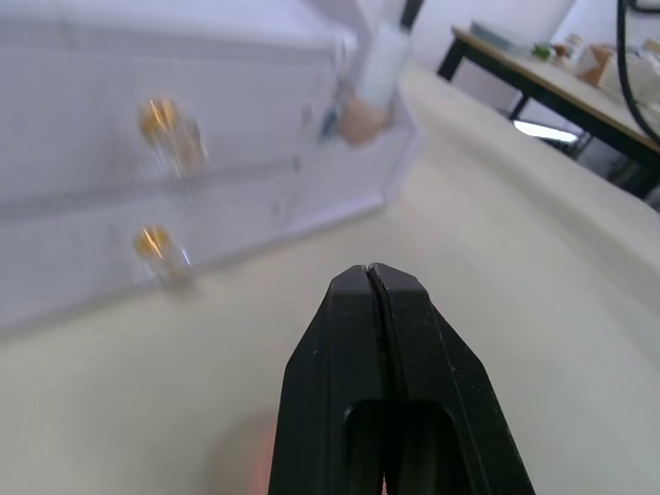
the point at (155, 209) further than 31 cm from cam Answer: no
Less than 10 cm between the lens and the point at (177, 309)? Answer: no
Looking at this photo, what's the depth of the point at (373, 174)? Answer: Its depth is about 28.9 cm.
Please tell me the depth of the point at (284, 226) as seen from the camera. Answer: Roughly 24.4 cm.
